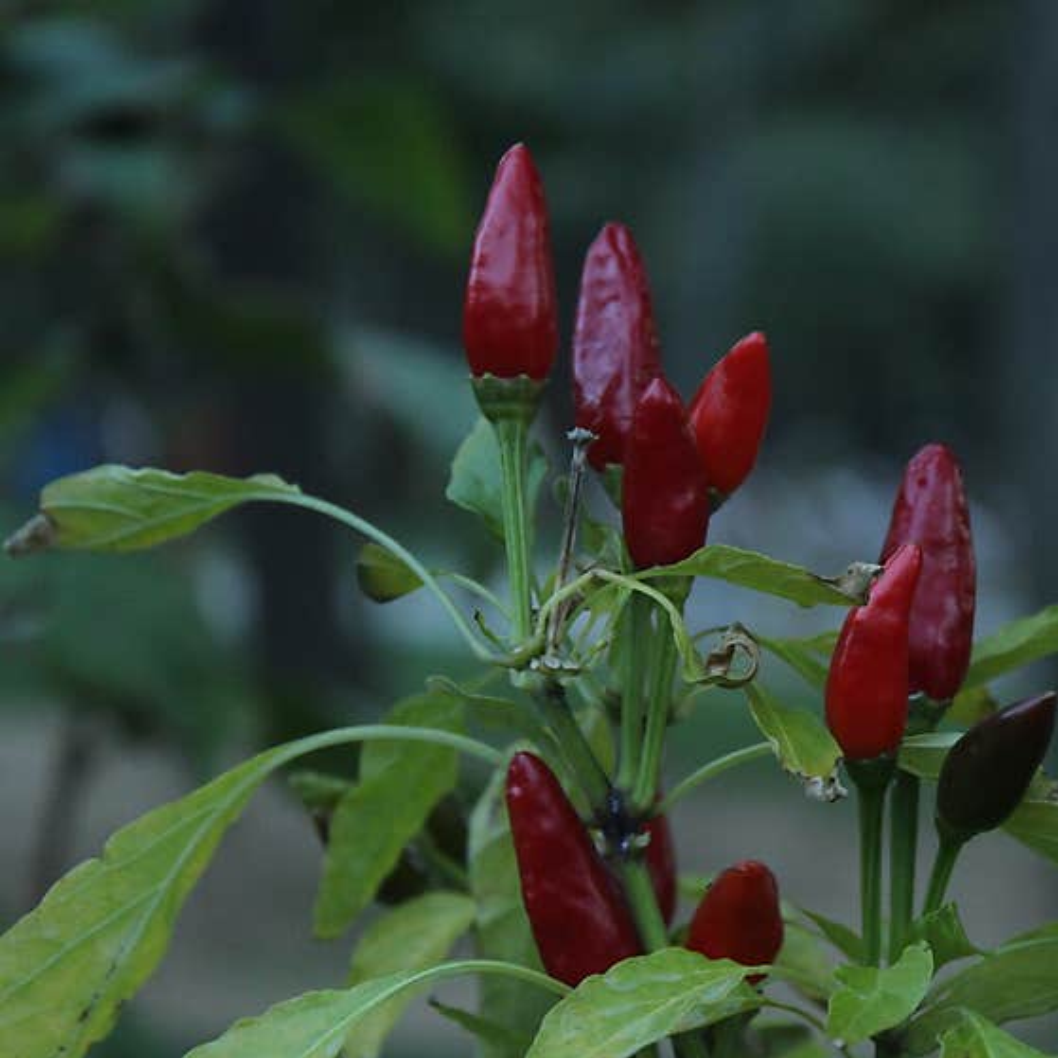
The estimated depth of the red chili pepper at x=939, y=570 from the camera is 45.9 cm.
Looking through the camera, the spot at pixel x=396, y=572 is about 47.1 cm away.
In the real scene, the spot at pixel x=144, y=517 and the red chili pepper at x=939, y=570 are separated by 11.4 cm, point to point.
